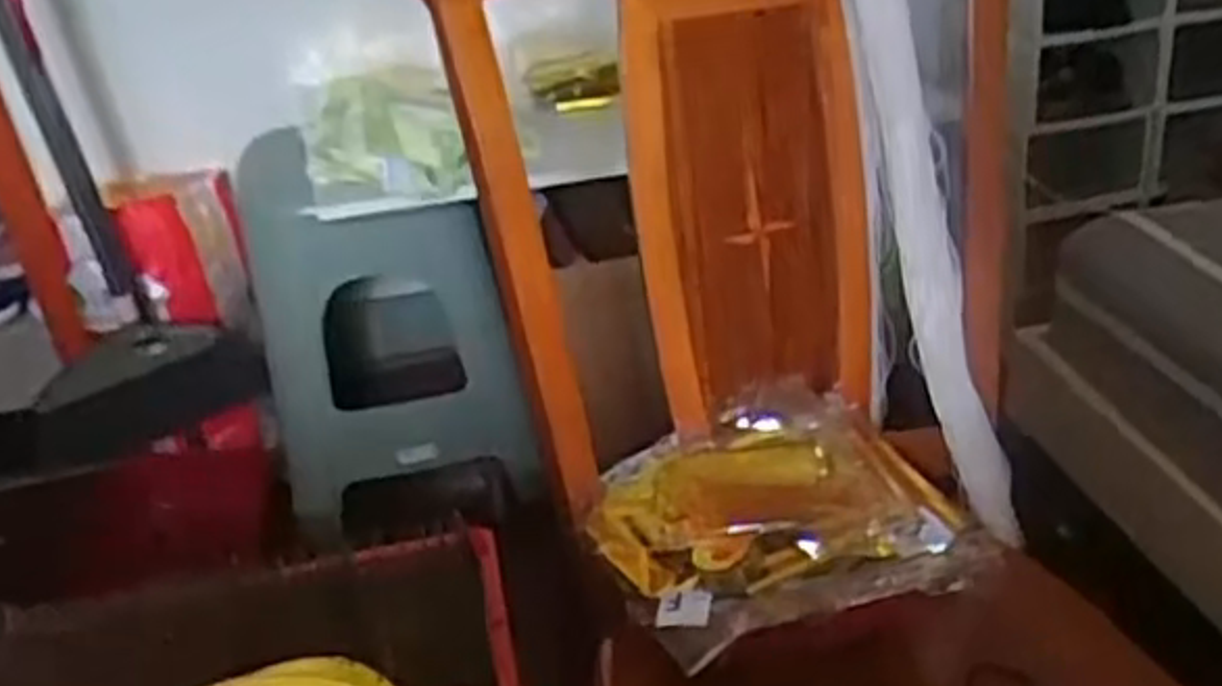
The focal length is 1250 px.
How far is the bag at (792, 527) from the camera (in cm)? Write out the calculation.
Endpoints: (634, 612), (910, 464)
Physical span ≈ 24.0 cm
Span in the image = √((910 − 634)² + (612 − 464)²) = 313 px
Depth = focal length × physical span ÷ span in the image = 1250 × 24.0 ÷ 313 = 95.8 cm
